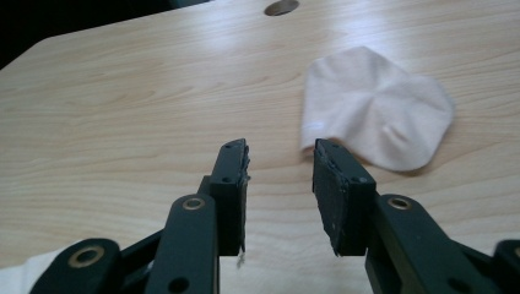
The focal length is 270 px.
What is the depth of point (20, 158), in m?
0.289
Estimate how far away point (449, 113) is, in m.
0.166
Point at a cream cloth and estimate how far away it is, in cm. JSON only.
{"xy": [382, 108], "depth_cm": 17.2}
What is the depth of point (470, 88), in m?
0.192
